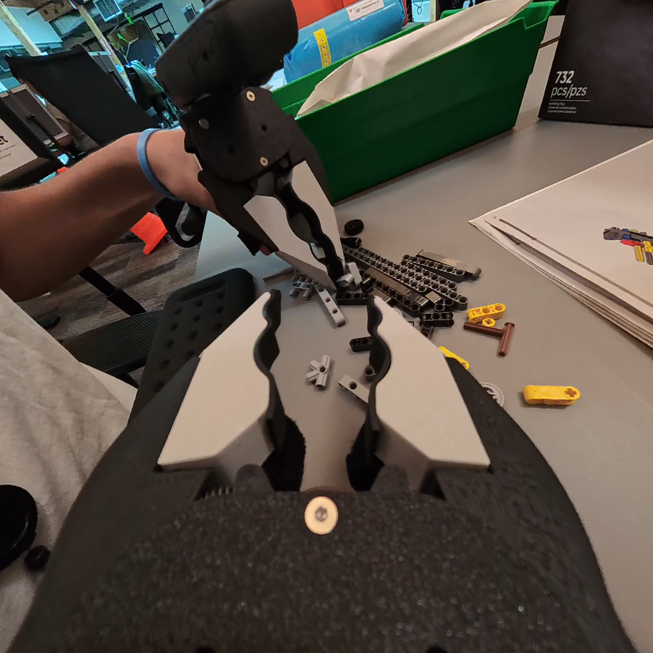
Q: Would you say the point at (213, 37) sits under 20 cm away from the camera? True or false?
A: true
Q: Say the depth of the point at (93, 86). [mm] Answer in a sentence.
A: Along the camera's viewing axis, the point at (93, 86) is 972 mm out.
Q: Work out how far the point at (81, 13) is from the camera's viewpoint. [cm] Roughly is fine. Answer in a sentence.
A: The estimated depth of the point at (81, 13) from the camera is 437 cm.
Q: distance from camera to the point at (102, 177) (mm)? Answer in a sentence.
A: The point at (102, 177) is at a depth of 251 mm.
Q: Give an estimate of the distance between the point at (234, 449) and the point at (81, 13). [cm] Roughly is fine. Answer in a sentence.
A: The point at (81, 13) lies at a distance from the point at (234, 449) of about 766 cm.
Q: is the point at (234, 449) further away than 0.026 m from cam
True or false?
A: true
